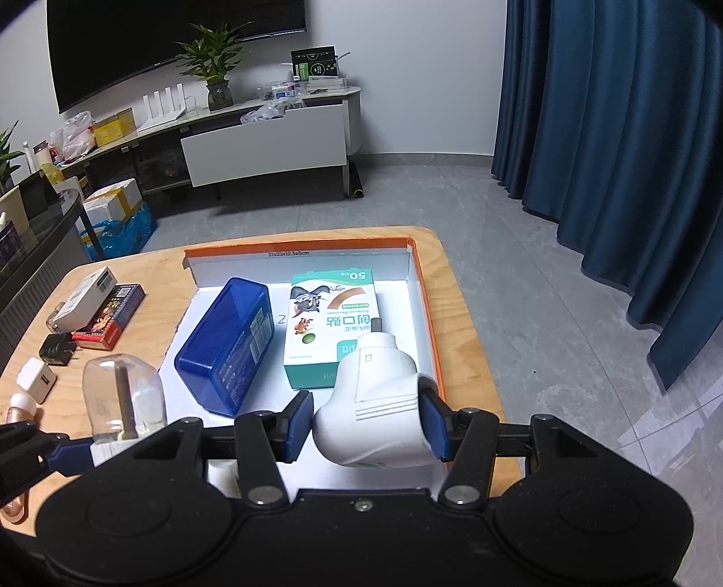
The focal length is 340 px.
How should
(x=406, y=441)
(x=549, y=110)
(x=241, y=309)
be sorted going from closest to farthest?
(x=406, y=441) → (x=241, y=309) → (x=549, y=110)

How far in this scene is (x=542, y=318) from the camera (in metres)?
0.83

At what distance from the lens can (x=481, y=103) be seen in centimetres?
135.6

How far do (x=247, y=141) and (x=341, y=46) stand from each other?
68.6cm

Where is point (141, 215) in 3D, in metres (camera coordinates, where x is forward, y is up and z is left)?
(1.164, 0.438, 0.942)

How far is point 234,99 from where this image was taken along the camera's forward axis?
127.5cm

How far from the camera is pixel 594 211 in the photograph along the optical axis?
0.91 metres

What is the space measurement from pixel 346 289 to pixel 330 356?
70mm

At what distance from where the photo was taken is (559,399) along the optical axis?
65.2 centimetres

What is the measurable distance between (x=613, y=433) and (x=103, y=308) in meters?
0.93

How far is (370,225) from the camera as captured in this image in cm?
118.8

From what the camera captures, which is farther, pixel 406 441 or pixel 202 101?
pixel 202 101

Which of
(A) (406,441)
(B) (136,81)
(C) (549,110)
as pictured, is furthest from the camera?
(B) (136,81)

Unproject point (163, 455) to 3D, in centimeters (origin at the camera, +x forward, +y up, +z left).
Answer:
(7.2, -3.6, 5.2)

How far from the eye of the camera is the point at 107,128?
1.06 meters

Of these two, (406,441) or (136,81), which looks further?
(136,81)

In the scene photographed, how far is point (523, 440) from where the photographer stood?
8.3 centimetres

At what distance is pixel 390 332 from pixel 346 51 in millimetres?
1517

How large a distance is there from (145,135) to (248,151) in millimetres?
522

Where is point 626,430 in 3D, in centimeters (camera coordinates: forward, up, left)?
(56.7, -25.7, -60.2)

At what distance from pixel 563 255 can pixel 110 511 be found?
127.9cm

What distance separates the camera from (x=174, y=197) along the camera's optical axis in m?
1.44

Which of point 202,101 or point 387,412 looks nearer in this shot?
point 387,412
